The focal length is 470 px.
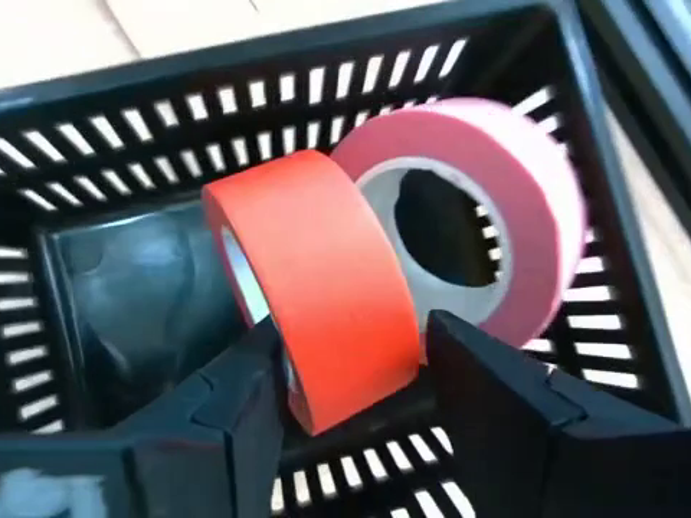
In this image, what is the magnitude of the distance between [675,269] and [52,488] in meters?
0.185

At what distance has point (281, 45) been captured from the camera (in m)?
0.089

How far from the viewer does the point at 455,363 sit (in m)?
0.090

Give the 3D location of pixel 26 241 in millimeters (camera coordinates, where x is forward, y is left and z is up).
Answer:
(128, 91, 5)

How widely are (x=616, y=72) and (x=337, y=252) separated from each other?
13.4 centimetres

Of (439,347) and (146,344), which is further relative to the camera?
(146,344)

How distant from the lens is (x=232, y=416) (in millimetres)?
63

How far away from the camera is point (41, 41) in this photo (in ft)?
0.457

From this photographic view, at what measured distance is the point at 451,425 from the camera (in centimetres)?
9.3

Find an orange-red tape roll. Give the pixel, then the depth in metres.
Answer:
[320,295], 0.079 metres

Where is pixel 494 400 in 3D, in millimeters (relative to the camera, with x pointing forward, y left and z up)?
(75, -23, -22)

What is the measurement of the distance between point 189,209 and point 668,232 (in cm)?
15.9

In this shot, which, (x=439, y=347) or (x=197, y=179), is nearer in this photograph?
(x=439, y=347)

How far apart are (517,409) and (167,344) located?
10.1 centimetres

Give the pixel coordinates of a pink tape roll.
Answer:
[500,238]

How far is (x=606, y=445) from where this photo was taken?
0.051 m

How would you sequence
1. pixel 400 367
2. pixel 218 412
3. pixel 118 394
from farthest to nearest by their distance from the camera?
pixel 118 394
pixel 400 367
pixel 218 412

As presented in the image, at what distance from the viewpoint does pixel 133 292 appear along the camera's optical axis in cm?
13.4

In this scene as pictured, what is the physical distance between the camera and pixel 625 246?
98 mm
